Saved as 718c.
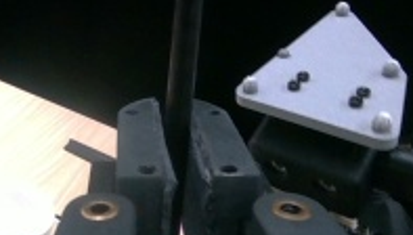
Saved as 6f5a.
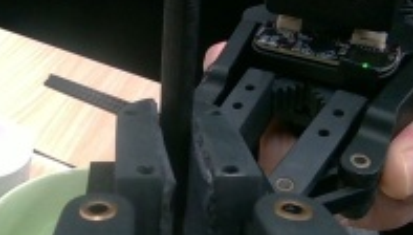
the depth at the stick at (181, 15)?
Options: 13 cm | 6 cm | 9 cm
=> 9 cm
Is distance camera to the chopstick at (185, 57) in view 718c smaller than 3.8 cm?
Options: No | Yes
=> No
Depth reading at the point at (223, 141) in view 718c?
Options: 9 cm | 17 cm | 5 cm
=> 9 cm
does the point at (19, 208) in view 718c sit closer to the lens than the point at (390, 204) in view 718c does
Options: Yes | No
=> No
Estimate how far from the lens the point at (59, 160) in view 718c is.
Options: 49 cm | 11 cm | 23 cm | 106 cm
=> 49 cm
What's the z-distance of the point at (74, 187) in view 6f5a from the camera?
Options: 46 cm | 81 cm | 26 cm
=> 26 cm
